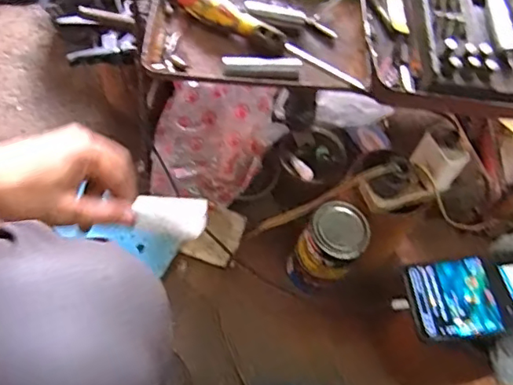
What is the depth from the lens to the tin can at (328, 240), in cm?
69.4
